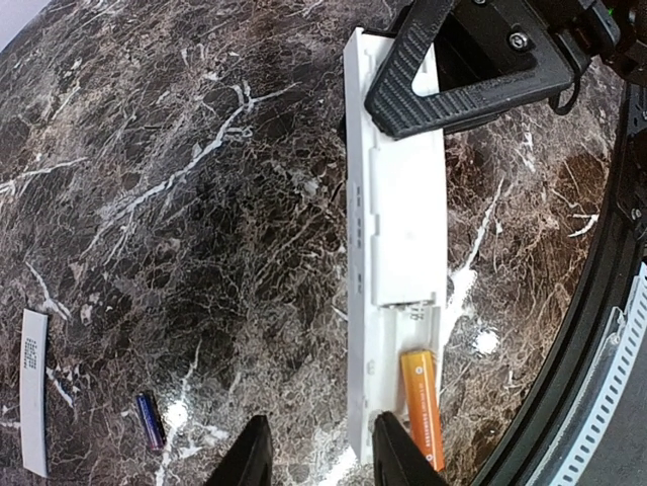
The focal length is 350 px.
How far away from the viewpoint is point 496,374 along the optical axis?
0.236m

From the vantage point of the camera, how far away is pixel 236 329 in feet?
0.765

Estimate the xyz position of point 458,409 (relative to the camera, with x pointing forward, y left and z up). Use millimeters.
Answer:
(230, -110, -126)

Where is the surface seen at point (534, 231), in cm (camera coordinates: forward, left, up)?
(26.2, -19.1, 1.1)

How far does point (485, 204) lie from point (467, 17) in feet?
0.628

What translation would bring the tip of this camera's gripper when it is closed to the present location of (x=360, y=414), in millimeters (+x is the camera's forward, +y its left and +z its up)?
(15, -13, -4)

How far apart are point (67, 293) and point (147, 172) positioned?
4.67 inches

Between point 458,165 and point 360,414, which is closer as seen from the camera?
point 360,414

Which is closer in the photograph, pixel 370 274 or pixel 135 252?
pixel 370 274

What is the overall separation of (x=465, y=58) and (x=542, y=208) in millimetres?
210

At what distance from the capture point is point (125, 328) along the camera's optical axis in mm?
227

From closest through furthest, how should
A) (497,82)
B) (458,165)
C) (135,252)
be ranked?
(497,82) → (135,252) → (458,165)

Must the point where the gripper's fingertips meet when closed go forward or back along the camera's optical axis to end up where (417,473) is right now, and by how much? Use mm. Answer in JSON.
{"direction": "back", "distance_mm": 33}

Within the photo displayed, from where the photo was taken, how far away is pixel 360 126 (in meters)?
0.102

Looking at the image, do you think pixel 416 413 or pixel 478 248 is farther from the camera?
pixel 478 248

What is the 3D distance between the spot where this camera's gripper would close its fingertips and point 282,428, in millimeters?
152

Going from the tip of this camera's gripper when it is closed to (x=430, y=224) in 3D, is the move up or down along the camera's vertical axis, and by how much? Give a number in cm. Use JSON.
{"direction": "up", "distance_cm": 6.0}

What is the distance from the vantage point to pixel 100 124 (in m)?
0.258

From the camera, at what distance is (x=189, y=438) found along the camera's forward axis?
215mm

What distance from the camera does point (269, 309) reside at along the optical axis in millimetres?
237

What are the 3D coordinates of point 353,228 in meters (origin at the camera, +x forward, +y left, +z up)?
(0.115, -0.013, 0.005)

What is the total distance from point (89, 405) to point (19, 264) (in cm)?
13.8

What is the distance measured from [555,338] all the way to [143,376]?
33.7cm

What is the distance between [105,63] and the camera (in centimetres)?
27.2

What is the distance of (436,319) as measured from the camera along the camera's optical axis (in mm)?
109

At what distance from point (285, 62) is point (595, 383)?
414 mm

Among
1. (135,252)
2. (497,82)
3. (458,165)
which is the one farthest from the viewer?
(458,165)
